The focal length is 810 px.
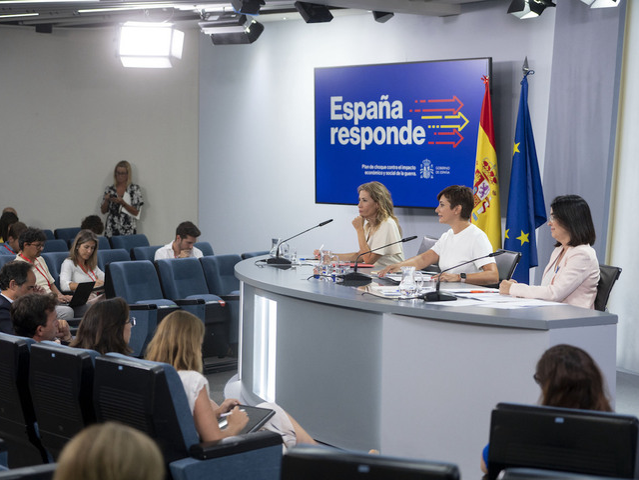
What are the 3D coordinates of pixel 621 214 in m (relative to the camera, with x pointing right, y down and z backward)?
(2.59, -0.22, -6.98)

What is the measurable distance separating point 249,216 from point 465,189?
224 inches

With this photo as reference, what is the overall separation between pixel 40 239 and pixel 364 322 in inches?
125

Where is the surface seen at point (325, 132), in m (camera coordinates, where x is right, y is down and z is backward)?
(0.07, -1.19, -9.02)

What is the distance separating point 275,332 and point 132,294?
7.07ft

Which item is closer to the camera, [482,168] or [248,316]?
[248,316]

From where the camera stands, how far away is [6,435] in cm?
384

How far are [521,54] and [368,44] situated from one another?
79.6 inches

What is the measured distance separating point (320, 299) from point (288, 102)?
5.85 m

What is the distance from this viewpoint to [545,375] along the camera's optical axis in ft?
8.70

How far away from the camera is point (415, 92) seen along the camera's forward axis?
26.6 ft

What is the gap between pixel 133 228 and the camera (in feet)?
37.3

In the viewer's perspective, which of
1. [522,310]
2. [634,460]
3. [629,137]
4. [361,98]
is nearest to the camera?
[634,460]

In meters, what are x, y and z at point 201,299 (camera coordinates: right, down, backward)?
(-0.98, 0.49, -6.73)

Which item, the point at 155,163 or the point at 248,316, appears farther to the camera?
the point at 155,163

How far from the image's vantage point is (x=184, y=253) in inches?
301

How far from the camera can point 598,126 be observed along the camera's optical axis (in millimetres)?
6825

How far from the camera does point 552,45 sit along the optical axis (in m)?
7.32

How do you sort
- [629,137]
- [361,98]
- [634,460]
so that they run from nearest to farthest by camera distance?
[634,460], [629,137], [361,98]

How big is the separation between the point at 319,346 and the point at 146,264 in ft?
9.18

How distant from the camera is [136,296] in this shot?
6851 mm

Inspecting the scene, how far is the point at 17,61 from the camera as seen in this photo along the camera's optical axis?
11286 mm

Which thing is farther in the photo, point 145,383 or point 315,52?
point 315,52
